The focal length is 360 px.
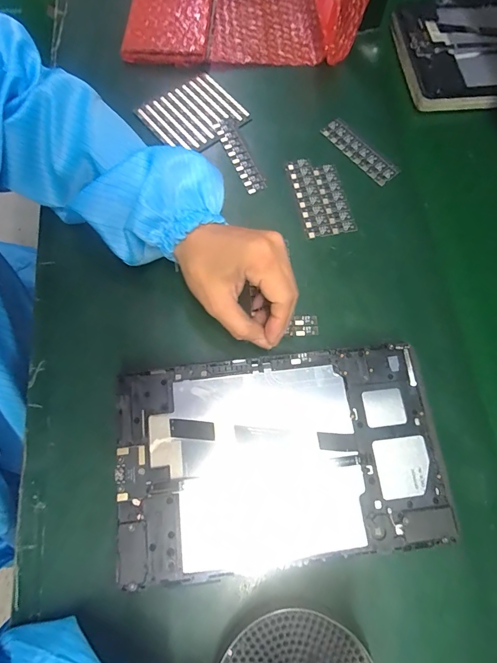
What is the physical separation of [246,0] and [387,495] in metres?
0.57

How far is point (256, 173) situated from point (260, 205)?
0.04 meters

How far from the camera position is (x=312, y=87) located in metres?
0.41

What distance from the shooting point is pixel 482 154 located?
0.41 metres

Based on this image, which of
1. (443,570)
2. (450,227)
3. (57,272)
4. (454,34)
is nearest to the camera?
(443,570)

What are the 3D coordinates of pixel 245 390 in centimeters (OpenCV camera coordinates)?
(-0.2, 4.7, 29.0)

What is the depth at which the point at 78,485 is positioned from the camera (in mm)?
289

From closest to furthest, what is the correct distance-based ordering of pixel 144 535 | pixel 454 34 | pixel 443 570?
pixel 144 535 → pixel 443 570 → pixel 454 34

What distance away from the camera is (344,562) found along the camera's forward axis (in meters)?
0.28

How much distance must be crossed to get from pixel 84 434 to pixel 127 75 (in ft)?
1.34

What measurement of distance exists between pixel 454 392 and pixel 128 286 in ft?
1.02

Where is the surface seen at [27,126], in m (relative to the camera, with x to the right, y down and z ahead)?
(-0.178, -0.164, 0.286)

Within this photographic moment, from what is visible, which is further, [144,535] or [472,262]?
[472,262]

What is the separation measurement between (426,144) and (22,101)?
0.40 meters

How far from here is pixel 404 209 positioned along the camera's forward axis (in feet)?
1.24

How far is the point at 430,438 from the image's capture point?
28.5cm

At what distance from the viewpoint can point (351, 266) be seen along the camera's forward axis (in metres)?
0.35

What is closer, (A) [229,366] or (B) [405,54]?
(A) [229,366]

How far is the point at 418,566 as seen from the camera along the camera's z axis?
0.28m

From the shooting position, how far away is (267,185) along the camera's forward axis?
1.229ft

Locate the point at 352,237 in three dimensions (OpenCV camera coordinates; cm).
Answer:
(10.3, -9.4, 35.9)

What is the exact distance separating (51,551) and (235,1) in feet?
2.02
